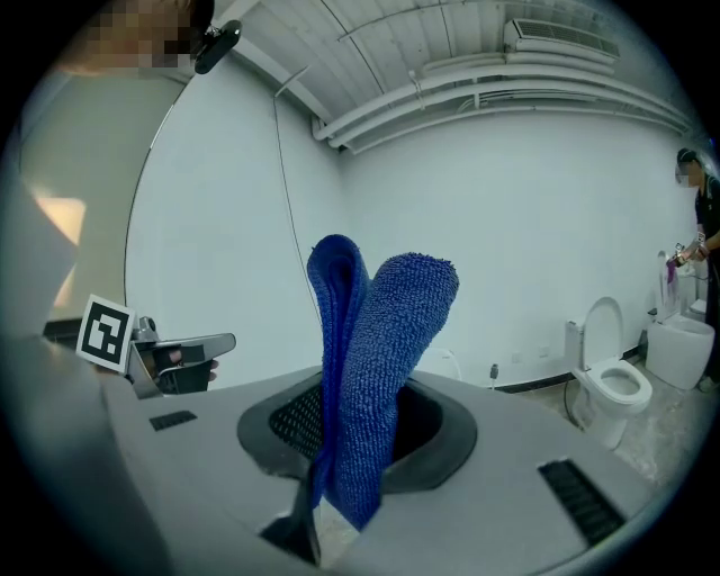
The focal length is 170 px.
<question>Which lies at a shorter distance from the camera: the surface at [476, 147] or the surface at [242, 179]?</question>
<answer>The surface at [242, 179] is nearer.</answer>
<question>From the camera, how far is the surface at [313, 138]? Use centimetres.</question>
<answer>About 137 cm.</answer>
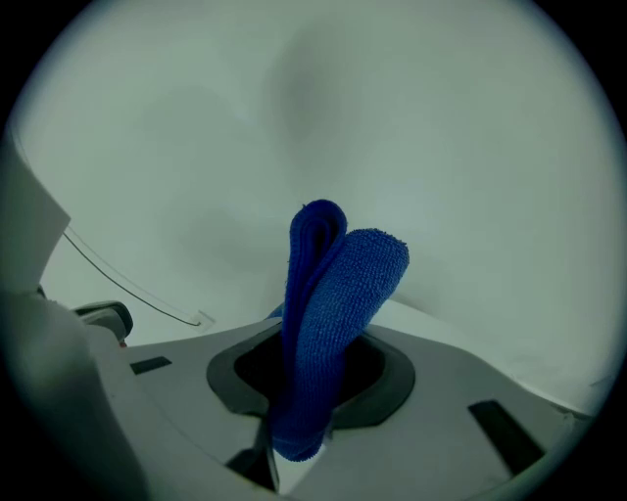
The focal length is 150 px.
<question>Which lies at a shorter distance from the camera: the surface at [370, 203] or the surface at [205, 299]?</question>
<answer>The surface at [370, 203] is nearer.</answer>
<question>From the camera, how far is the surface at [250, 299]? Use centimetres.</question>
<answer>About 60 cm.</answer>
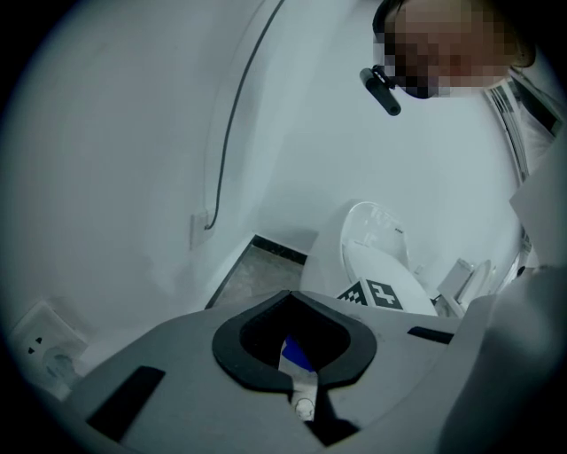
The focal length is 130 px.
<question>Which lies at a shorter distance from the camera: the surface at [252, 191] or the surface at [209, 300]?</question>
<answer>The surface at [209, 300] is nearer.</answer>
<question>From the camera, how far is the surface at [185, 143]? Use centimetres.</question>
<answer>About 16 cm.</answer>
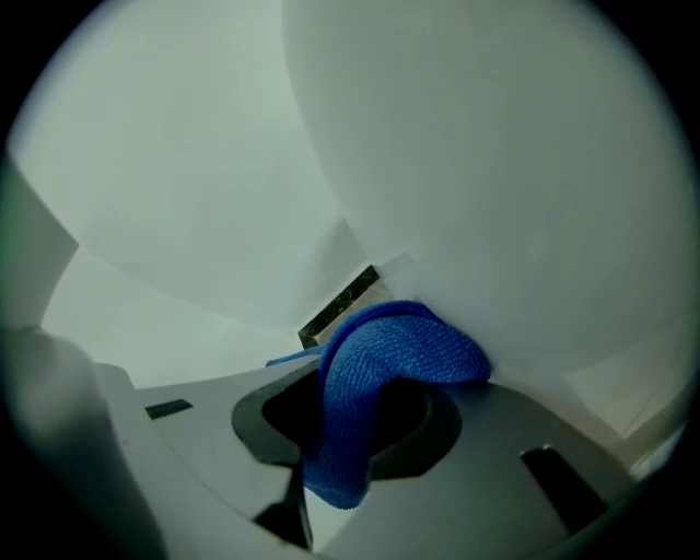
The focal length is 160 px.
<question>Which lies at a shorter distance from the camera: the surface at [273, 319] or the surface at [272, 261]?</question>
<answer>The surface at [272, 261] is nearer.</answer>
<question>From the camera, how far is the surface at [216, 361]? Use centimetres.</question>
<answer>About 29 cm.</answer>
